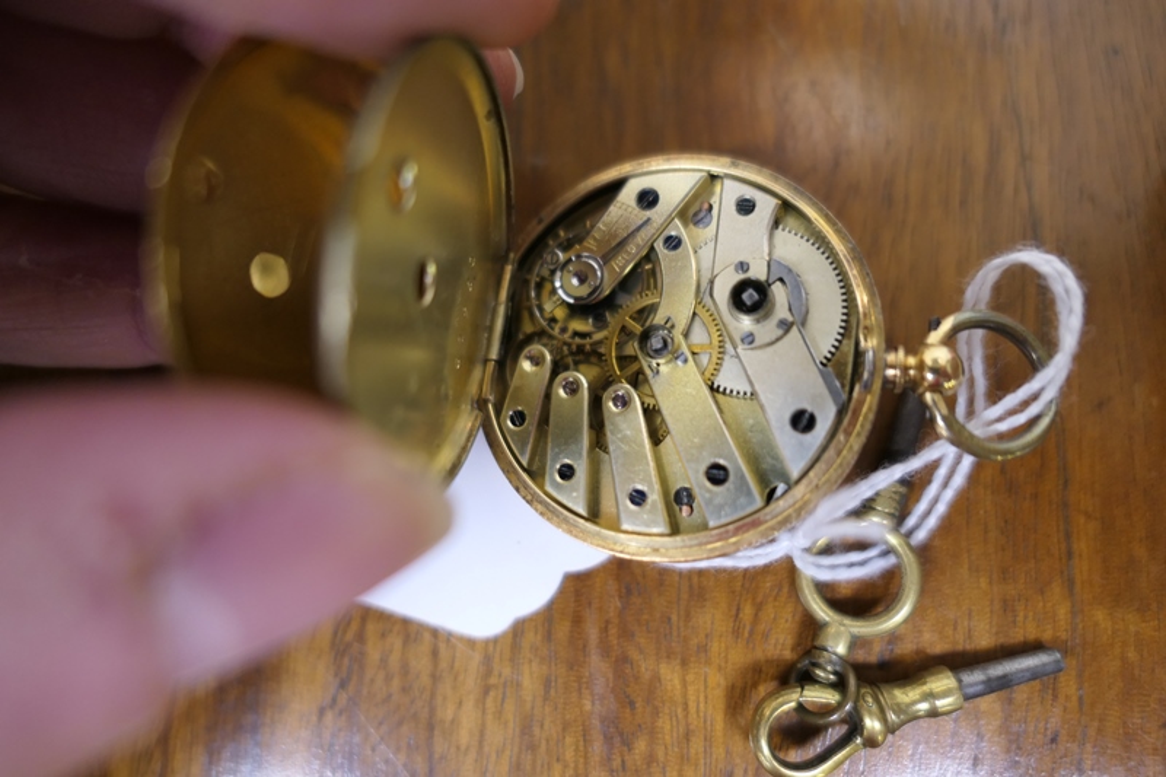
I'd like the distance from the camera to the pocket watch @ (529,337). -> 11 centimeters
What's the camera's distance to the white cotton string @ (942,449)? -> 11 centimeters
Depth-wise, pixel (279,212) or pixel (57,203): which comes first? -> pixel (279,212)
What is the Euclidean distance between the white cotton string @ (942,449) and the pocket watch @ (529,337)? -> 4 centimeters
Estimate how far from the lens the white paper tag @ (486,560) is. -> 12 centimeters
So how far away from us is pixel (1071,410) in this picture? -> 12 centimeters
